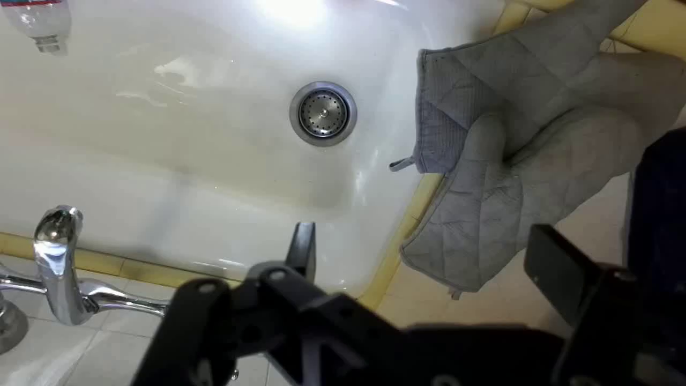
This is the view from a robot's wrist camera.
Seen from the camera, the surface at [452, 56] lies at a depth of 41.7 cm.
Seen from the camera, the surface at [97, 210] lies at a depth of 64.5 cm.
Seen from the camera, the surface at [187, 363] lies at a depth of 8.1 cm.
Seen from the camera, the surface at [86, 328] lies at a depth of 48.7 cm.
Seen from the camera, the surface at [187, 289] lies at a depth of 10.6 cm.
